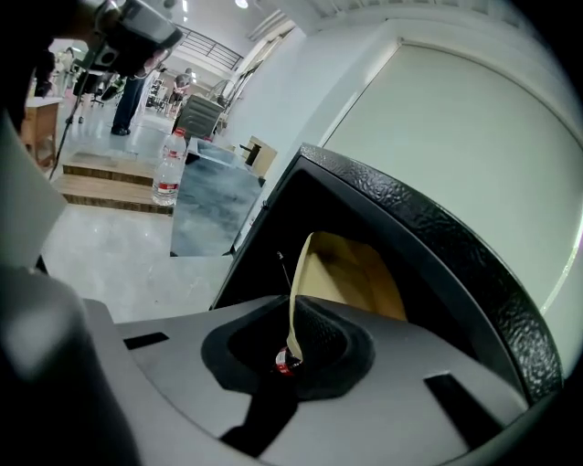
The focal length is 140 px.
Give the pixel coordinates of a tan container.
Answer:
(351, 279)

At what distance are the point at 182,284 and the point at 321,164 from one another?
1.174 metres

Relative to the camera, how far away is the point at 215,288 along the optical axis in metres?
0.973

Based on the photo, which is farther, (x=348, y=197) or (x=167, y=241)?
(x=167, y=241)

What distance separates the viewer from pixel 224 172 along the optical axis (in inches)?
28.88

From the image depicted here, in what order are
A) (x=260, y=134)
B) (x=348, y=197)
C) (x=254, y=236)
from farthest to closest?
(x=260, y=134) → (x=254, y=236) → (x=348, y=197)

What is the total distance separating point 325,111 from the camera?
73.0cm

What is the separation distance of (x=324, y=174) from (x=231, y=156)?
1247 millimetres

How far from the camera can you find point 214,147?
948mm

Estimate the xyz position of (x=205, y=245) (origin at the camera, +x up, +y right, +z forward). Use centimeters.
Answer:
(-10.4, -71.0, 103.3)

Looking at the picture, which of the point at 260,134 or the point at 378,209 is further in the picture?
the point at 260,134

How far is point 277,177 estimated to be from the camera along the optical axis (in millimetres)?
951

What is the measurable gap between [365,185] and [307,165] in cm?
9.3

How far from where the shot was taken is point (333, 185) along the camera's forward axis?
11.8 centimetres

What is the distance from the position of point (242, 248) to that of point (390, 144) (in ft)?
3.077

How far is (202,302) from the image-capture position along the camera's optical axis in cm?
83.9

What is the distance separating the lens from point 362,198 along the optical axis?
0.090 metres

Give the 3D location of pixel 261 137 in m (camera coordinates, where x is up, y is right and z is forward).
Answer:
(0.864, -0.270, 1.091)
